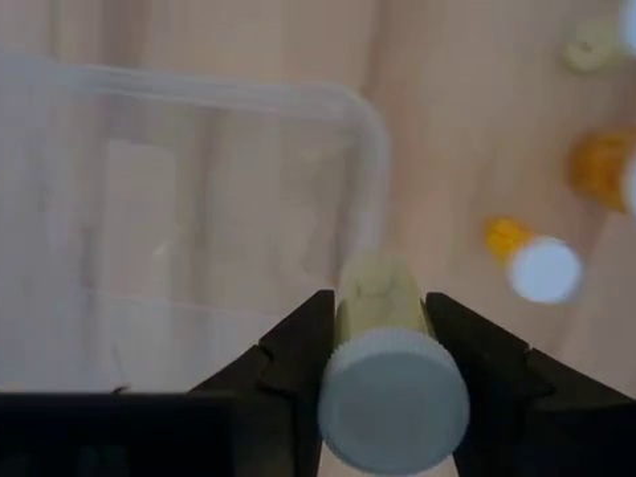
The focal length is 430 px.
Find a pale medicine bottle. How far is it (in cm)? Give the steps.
Position in the image: (386, 358)
Edge pixels: (331, 355), (461, 377)
Apparent span = sqrt((461 - 331)**2 + (377 - 355)**2) = 132 px
Real span ~ 2.2 cm
Depth = focal length * real span / apparent span = 430 * 2.2 / 132 = 7.2 cm
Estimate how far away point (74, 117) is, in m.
0.228
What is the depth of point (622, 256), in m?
0.238
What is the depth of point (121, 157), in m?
0.233
